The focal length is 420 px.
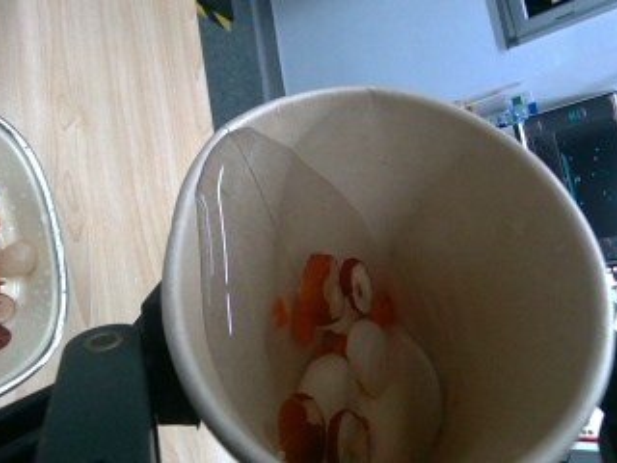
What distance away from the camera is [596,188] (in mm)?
1514

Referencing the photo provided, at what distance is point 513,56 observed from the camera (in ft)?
4.235

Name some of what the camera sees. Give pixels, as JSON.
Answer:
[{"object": "paper cup", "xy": [388, 280]}]

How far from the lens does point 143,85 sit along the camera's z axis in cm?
45.3

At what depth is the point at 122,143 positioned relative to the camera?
415 mm

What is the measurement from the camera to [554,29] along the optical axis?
1216 millimetres

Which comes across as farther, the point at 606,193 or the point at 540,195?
the point at 606,193

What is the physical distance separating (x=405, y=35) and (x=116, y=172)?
1335mm

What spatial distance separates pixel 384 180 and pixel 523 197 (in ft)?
0.127

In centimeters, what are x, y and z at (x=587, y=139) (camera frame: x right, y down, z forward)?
(104.4, -34.3, 152.4)

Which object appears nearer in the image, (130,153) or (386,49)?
(130,153)

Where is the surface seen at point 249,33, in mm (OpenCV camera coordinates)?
(-243, -820, 1740)

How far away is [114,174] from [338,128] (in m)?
0.357

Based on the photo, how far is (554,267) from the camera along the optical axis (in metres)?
0.081

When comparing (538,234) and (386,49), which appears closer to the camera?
(538,234)

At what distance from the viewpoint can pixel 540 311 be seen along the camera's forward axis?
8.2 cm

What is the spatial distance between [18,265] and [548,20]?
147.7 centimetres

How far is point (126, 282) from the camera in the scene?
0.390 meters
